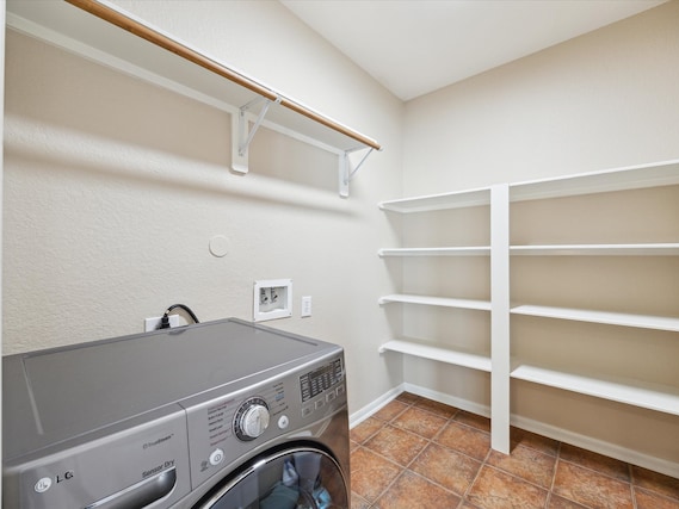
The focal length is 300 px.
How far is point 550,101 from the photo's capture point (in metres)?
1.93

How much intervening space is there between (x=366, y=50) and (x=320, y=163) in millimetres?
875

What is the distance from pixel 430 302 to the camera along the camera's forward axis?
2.10m

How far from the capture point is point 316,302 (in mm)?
1820

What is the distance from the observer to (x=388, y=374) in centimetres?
241

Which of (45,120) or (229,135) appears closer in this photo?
(45,120)

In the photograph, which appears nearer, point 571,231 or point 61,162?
point 61,162

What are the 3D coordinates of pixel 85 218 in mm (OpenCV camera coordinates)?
(-850, -119, 1053)

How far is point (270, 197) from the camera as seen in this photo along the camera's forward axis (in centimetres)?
159

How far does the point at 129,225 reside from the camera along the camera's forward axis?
114 cm

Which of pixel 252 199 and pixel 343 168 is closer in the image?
pixel 252 199

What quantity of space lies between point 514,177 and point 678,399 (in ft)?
4.81

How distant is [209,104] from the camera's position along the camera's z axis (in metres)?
1.34

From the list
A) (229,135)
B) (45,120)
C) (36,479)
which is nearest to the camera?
(36,479)

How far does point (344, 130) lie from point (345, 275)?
90cm

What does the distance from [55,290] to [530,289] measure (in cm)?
238

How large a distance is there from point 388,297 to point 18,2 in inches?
86.0

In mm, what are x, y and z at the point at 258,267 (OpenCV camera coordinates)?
(-401, 67, 1536)

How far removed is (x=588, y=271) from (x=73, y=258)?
248 cm

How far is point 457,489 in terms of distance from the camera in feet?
4.92

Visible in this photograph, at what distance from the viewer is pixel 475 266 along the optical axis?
2199mm

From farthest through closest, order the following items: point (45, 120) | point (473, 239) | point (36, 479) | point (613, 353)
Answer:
point (473, 239) → point (613, 353) → point (45, 120) → point (36, 479)

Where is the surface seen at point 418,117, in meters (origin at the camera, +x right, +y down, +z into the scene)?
(0.68, -1.17, 2.55)
